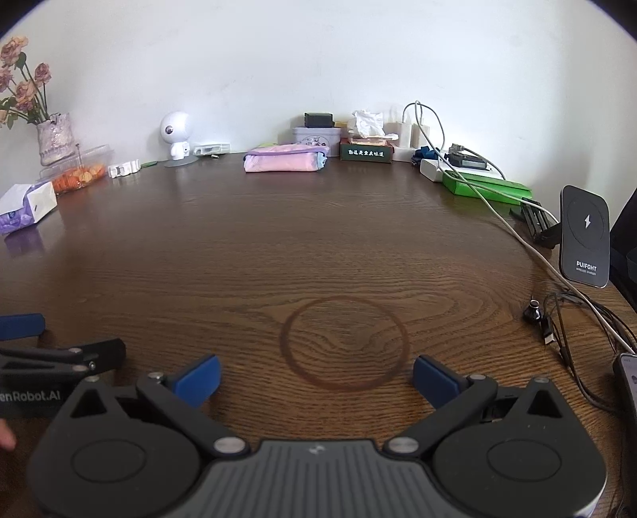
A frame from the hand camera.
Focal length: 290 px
How far back from the lens is point 177,216? Give it in mm. A rough figure will do. Leave out the unit. Answer: 337
Would you say point 462,442 is behind point 523,217, depth-wise, from the camera's view? Answer yes or no. Answer: no
Which is at less depth: point 475,394 or point 376,165? Answer: point 475,394
